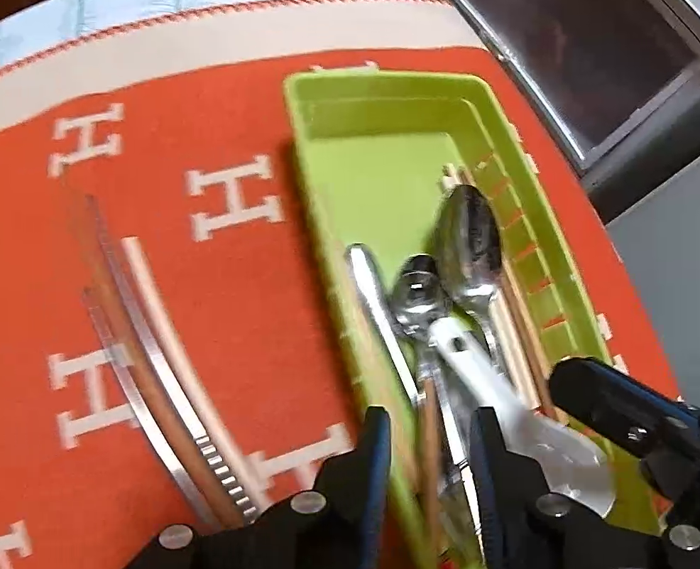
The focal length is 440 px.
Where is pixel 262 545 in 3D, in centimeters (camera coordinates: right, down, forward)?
(-1.8, 4.6, 6.9)

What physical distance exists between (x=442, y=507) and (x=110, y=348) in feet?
0.562

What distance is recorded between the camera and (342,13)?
30.5 centimetres

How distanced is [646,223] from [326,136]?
566 millimetres

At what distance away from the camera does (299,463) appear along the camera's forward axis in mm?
184

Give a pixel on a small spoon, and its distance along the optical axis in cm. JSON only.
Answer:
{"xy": [419, 293], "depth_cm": 21.0}

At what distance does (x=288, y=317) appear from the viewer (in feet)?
0.686

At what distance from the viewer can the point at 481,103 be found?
0.782 ft

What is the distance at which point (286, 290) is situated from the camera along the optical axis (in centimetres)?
21.4

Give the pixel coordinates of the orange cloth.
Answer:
(0, 172)

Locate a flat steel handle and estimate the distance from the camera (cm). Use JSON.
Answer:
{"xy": [373, 293], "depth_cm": 21.5}

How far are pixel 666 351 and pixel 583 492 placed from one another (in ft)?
2.016

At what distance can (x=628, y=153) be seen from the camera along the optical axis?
1.798ft

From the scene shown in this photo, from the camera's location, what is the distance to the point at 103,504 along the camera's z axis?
0.159 m

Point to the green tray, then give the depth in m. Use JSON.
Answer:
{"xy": [312, 172], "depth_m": 0.185}

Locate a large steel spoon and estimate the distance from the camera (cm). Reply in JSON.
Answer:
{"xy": [472, 246], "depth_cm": 20.7}

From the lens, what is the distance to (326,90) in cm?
21.8

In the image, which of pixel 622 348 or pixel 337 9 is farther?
pixel 337 9

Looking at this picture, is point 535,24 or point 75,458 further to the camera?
point 535,24

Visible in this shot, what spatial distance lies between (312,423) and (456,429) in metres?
0.066

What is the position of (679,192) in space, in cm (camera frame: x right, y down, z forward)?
(46.7, -14.4, 49.2)

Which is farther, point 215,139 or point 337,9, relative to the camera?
point 337,9
